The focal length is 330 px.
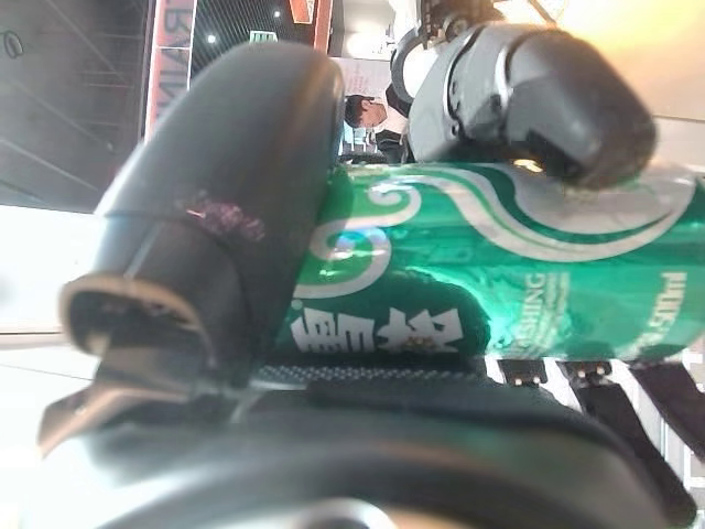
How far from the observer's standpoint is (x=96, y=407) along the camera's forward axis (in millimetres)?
50

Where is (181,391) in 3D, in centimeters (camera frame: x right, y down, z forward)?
(-2.2, 2.0, 5.2)

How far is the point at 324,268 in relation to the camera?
0.070m

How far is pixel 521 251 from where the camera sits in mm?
72

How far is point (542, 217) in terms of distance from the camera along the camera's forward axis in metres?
0.072

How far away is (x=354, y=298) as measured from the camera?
7.1cm

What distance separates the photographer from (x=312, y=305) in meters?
0.072

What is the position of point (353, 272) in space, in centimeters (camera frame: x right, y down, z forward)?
(0.6, 0.2, 7.0)

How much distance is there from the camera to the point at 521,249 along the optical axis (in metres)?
0.072

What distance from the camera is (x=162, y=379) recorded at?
5.1 centimetres
